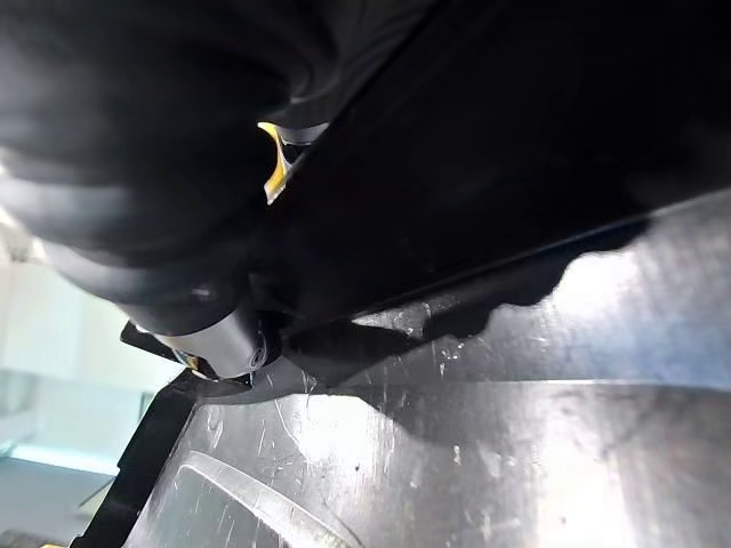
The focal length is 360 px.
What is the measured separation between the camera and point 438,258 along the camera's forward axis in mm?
106

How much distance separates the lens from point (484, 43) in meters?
0.081

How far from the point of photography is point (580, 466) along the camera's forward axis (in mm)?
71

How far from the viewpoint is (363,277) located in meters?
0.120

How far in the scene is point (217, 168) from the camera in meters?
0.077

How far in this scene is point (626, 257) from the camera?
0.243ft

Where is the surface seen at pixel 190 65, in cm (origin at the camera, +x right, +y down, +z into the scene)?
(-2.7, -3.8, 6.1)

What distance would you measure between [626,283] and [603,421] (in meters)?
0.028

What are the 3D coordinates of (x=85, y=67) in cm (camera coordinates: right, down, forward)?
(-4.1, -3.5, 5.6)

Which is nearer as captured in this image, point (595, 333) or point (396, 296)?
point (595, 333)

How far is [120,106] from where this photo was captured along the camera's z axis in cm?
6.0

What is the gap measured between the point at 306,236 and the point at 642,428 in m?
0.094

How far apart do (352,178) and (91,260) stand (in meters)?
0.066

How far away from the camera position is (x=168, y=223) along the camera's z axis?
0.078 m

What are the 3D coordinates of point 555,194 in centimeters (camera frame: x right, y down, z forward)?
(4.9, -2.3, 8.5)

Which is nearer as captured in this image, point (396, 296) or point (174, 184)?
point (174, 184)

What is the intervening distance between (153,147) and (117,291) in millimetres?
40

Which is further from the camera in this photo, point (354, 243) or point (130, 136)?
point (354, 243)

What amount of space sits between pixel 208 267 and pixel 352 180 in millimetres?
45

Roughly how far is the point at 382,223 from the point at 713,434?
0.080 metres

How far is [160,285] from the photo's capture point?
0.091 m
